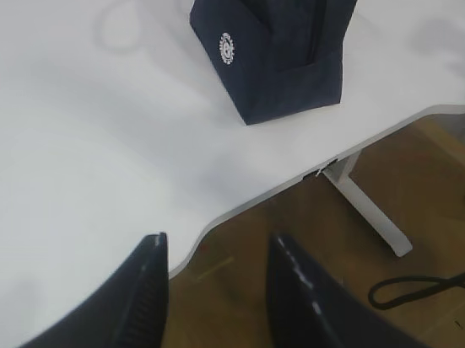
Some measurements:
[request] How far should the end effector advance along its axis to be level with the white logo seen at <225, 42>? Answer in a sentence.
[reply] Ignoring sideways offset, the white logo seen at <225, 42> is ahead of the fingertips along the tool axis by 41.9 cm.
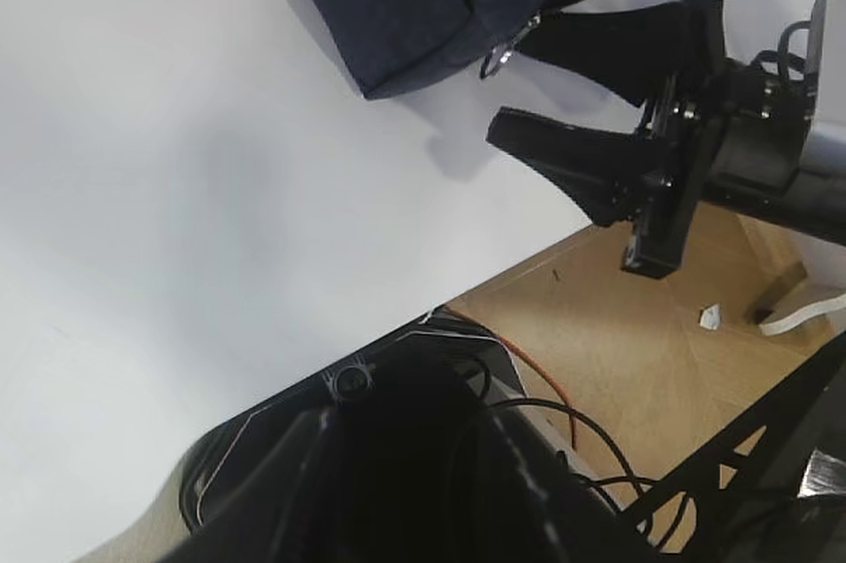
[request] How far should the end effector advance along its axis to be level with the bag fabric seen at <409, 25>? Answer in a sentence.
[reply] Ignoring sideways offset, the bag fabric seen at <409, 25> is ahead of the fingertips along the tool axis by 23.2 cm.
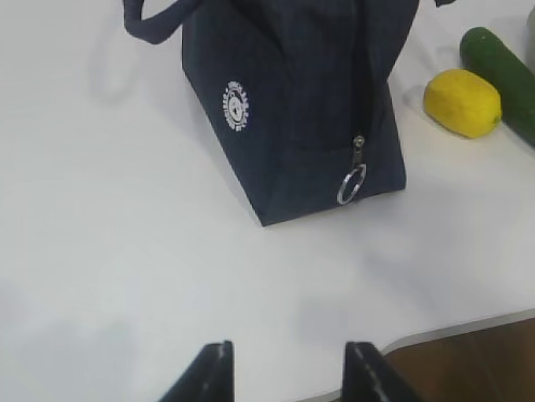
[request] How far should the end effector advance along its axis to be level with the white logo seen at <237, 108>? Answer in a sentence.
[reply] Ignoring sideways offset, the white logo seen at <237, 108> is ahead of the fingertips along the tool axis by 27.2 cm.
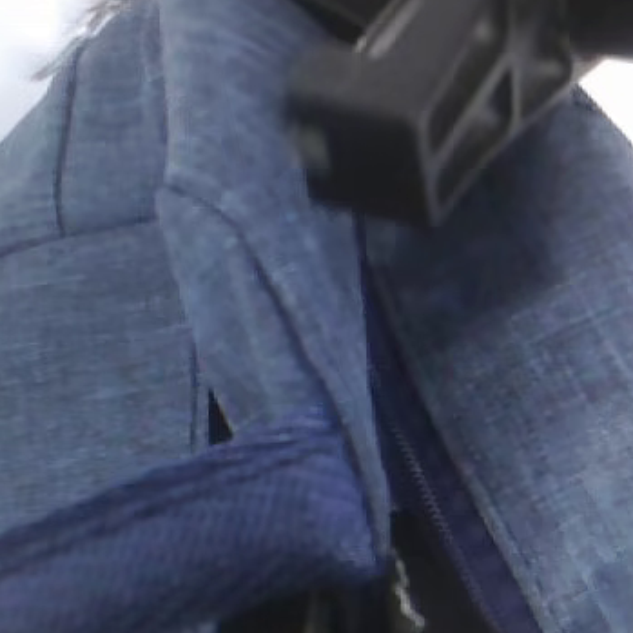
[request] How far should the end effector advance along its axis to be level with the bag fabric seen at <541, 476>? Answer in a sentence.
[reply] Ignoring sideways offset, the bag fabric seen at <541, 476> is ahead of the fingertips along the tool axis by 0.7 cm.
